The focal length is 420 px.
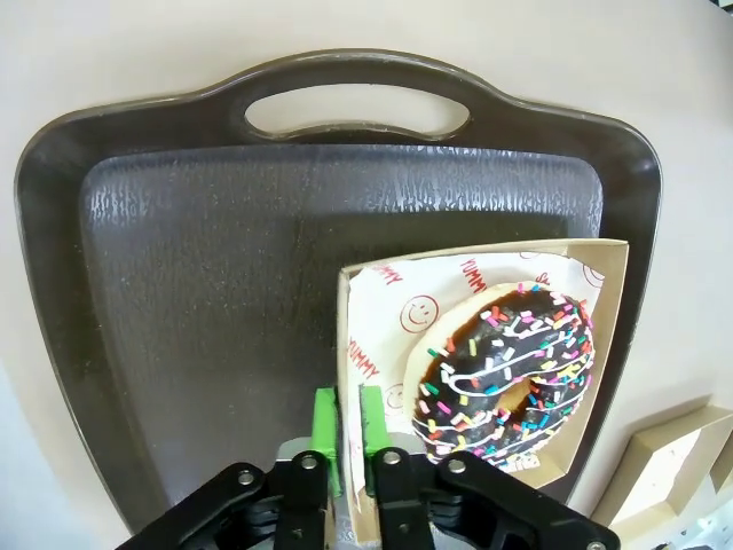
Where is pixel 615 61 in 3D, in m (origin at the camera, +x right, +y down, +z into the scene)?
(0.126, -0.111, 0.162)

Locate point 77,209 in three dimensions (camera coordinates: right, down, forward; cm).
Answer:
(-12.9, -3.2, 15.2)

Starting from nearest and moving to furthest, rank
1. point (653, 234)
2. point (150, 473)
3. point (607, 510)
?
point (653, 234) < point (150, 473) < point (607, 510)

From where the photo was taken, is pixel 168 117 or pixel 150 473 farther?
pixel 150 473

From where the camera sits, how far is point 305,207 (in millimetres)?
169

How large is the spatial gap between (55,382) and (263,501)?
0.180m

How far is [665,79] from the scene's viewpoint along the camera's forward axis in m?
0.167

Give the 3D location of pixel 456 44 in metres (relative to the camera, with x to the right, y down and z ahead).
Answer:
(0.038, -0.100, 0.153)

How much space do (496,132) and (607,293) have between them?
0.304 feet

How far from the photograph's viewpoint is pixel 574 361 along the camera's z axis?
0.168 metres

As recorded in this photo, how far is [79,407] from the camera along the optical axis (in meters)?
0.163

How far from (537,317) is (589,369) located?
0.156ft

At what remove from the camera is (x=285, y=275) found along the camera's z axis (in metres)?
0.178

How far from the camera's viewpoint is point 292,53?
14.7 centimetres

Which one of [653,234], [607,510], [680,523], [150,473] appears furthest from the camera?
[680,523]

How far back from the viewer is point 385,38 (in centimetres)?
15.0

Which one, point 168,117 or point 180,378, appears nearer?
point 168,117

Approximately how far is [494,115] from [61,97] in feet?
0.615

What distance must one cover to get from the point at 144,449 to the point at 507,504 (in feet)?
0.674

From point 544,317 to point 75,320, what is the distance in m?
0.209

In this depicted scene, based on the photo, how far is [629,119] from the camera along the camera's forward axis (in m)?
0.173

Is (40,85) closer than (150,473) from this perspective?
Yes

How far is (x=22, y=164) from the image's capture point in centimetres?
11.8
